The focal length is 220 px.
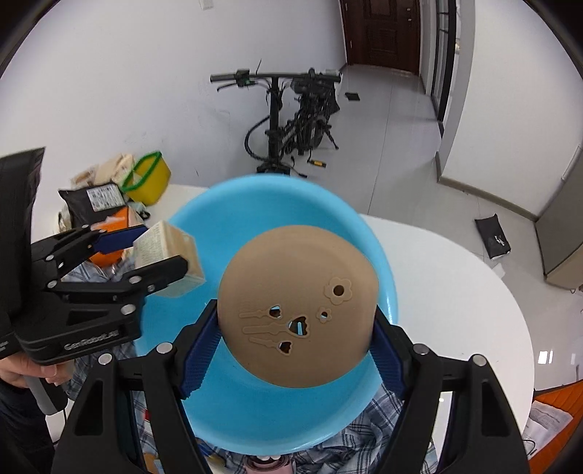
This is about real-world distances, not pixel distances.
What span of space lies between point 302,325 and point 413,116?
2.46 meters

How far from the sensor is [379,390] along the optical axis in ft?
0.74

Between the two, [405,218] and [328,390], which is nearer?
[328,390]

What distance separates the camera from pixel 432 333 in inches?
10.42

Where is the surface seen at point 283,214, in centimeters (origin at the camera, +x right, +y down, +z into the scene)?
(-0.8, -3.6, 27.2)

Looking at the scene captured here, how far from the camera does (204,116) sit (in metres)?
0.94

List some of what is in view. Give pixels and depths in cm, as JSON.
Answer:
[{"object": "white table", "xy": [456, 292], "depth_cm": 28.3}]

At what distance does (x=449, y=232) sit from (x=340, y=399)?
4.345 ft

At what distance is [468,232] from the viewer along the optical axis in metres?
1.06

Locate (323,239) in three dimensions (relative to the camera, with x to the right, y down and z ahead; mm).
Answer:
(16, -2, 104)

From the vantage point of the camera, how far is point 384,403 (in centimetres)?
20.9

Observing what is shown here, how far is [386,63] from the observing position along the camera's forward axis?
8.117 feet

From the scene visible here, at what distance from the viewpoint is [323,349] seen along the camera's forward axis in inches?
3.56

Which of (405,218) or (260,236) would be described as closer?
(260,236)

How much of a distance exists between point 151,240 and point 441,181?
1.68 metres

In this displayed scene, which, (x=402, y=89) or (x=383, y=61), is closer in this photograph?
(x=402, y=89)

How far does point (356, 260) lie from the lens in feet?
0.33

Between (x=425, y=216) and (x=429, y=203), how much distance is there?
11.6 cm
